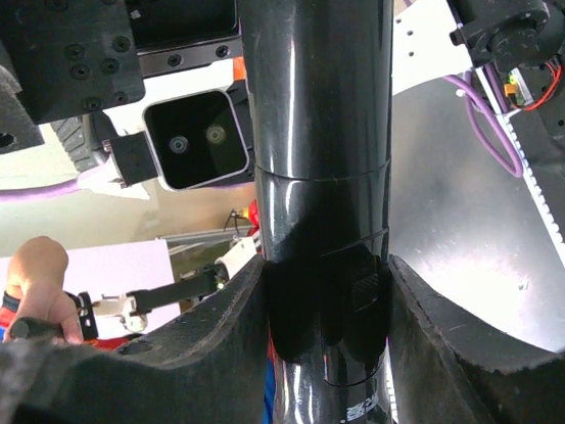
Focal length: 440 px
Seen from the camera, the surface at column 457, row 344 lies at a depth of 6.8 cm.
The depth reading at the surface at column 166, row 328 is 8.3 cm.
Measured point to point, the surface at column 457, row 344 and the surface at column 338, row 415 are 7.5 cm apart.
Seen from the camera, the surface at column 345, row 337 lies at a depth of 11.6 cm.
